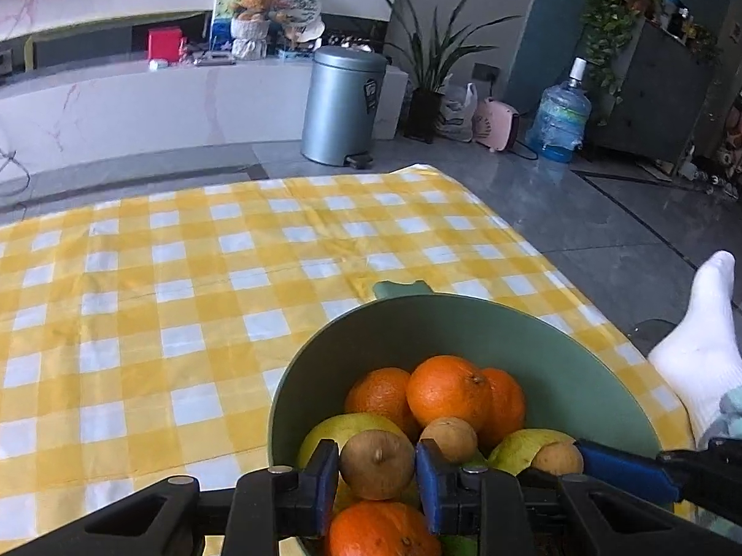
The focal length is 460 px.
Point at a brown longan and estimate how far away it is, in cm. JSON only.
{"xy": [378, 463], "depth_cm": 14.7}
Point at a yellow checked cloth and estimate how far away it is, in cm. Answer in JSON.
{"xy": [104, 313], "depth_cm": 29.5}
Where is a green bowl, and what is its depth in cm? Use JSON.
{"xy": [445, 308], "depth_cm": 25.5}
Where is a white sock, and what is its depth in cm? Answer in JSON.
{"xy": [699, 338], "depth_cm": 36.3}
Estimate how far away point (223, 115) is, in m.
1.388
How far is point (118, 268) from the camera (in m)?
0.333
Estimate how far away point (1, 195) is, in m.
1.039
